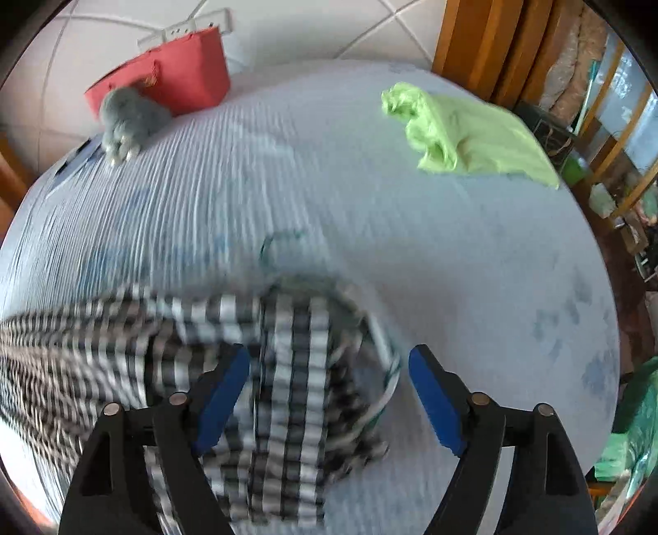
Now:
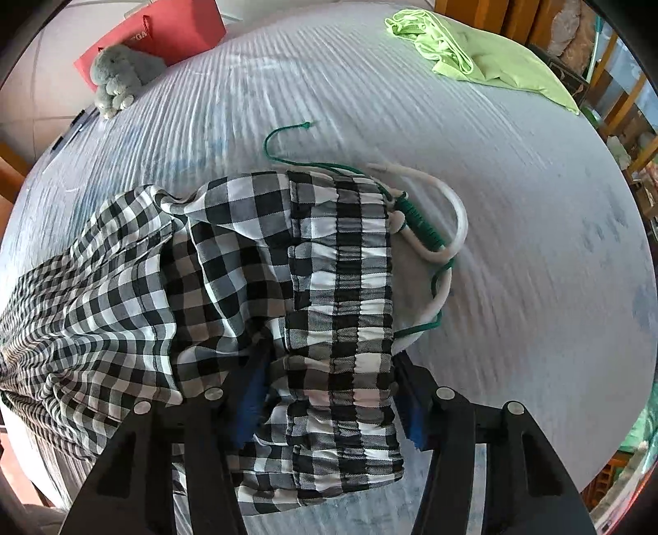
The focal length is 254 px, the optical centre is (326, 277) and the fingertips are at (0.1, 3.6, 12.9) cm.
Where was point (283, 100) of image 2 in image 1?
[279, 197]
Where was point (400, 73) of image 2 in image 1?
[387, 169]
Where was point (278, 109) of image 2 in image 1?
[273, 208]
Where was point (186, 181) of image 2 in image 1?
[192, 277]
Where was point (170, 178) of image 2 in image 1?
[178, 268]
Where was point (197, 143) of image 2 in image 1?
[201, 234]
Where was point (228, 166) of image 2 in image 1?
[230, 270]
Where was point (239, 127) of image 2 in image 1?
[239, 225]
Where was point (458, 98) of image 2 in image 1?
[437, 201]
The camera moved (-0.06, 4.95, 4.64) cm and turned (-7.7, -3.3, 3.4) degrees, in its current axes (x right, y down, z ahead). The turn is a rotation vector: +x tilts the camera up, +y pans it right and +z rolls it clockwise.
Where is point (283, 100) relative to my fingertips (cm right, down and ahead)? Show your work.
Same point in image 1: (279, 197)
Lens distortion: too large to triangulate
Depth ≈ 17.9 cm
Right of the camera ≈ -3.7 cm
Down from the camera ≈ -15.4 cm
From the fingertips = (right, down, depth) - fingertips = (-3.7, -15.4, 17.9) - (0.1, 3.6, 12.9) = (-3.8, -19.0, 5.0) cm
Would the fingertips close on that exact spot? no
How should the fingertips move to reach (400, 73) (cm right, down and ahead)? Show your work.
Same point in image 1: (387, 169)
Lens distortion: too large to triangulate
Depth ≈ 18.6 cm
Right of the camera ≈ 7.4 cm
Down from the camera ≈ -20.6 cm
From the fingertips = (right, down, depth) - fingertips = (7.4, -20.6, 18.6) - (0.1, 3.6, 12.9) = (7.3, -24.2, 5.7) cm
Would the fingertips close on that exact spot? no
